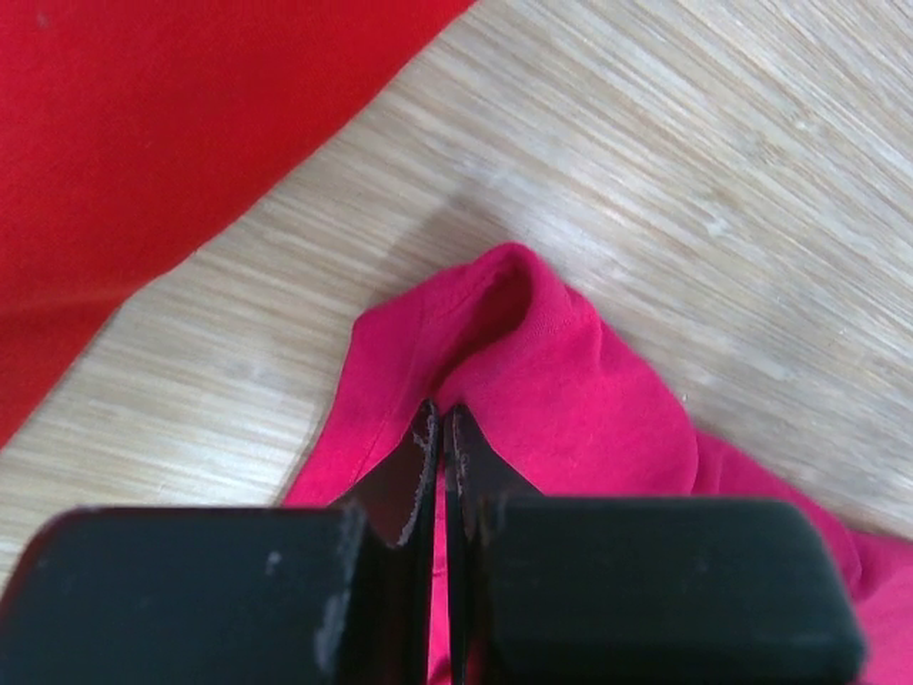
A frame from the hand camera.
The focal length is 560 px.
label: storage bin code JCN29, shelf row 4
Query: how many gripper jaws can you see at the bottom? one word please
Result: two
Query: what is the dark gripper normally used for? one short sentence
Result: it's used for grabbing and holding things.
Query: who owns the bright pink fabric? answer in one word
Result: unknown
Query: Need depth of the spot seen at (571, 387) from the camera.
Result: approx. 6.3 inches
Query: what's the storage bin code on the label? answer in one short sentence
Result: the storage bin code is JCN29.
